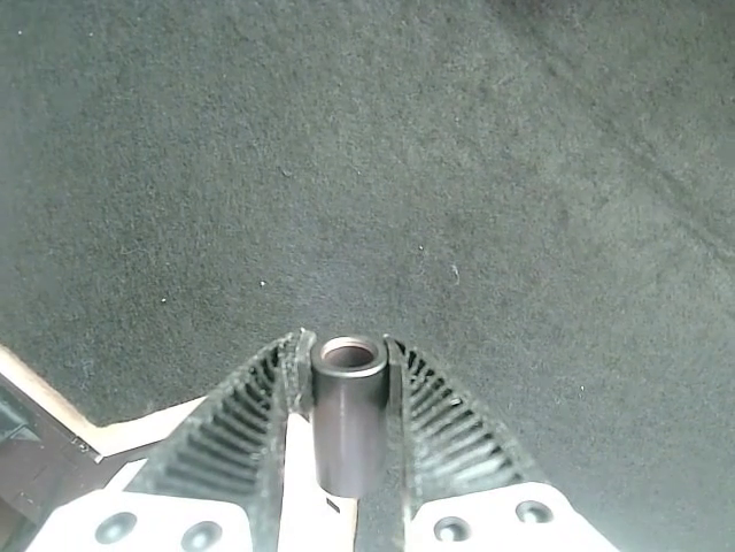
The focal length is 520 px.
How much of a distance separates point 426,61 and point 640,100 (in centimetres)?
11.5

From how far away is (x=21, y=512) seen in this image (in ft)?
0.72

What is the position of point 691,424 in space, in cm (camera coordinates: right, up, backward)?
(17.6, -8.3, -28.0)

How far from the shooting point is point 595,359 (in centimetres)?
26.9

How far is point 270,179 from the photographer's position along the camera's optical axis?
0.24 m

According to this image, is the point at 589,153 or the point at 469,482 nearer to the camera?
the point at 469,482

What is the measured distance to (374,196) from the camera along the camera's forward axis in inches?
9.72

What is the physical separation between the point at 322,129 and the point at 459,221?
3.12 inches

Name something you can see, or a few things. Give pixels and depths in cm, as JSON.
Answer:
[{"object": "dark grey sleeve", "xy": [348, 414], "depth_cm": 12.2}]

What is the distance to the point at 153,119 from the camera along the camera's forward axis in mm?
229

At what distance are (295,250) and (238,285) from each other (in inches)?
1.20

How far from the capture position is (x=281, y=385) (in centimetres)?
11.1

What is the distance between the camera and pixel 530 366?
26.3cm

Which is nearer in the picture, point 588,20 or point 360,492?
point 360,492

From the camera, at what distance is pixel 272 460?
92mm

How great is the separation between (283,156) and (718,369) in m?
0.26

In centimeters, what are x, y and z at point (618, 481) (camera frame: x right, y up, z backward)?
(13.3, -11.0, -27.3)

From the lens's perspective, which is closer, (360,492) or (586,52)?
(360,492)
